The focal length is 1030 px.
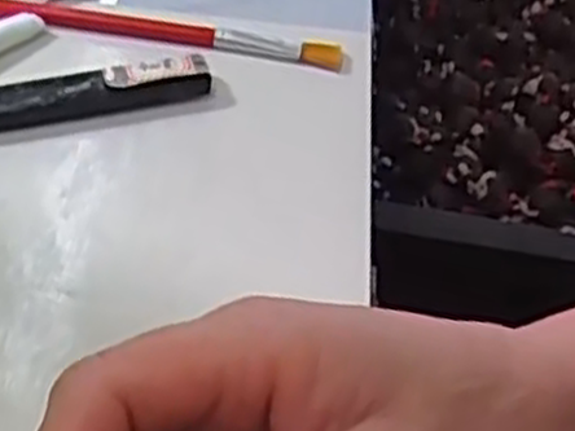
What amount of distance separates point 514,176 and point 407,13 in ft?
0.599

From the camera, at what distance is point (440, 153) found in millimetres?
714

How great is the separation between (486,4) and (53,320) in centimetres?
61.3

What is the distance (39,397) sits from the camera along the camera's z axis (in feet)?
0.895

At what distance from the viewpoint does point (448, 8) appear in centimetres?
81.3

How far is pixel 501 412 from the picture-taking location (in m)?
0.218

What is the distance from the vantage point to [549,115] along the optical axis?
0.708 metres

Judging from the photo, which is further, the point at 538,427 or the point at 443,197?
the point at 443,197

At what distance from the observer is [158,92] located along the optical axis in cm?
34.2

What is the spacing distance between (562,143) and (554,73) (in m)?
0.080

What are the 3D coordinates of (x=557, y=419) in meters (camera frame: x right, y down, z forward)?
(0.058, 0.045, 0.229)

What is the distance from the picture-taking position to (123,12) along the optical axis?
370 millimetres

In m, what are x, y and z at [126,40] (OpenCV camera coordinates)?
(-0.057, -0.062, 0.363)

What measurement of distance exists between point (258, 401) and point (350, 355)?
2.2 centimetres

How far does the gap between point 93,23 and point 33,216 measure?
0.086 metres

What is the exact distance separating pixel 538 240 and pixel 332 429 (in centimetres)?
38.0

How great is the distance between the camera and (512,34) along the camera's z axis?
2.545ft

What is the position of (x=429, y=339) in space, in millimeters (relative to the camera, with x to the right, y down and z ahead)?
(31, 27, 230)

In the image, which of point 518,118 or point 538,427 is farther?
point 518,118

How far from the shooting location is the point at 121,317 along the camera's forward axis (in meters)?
0.295
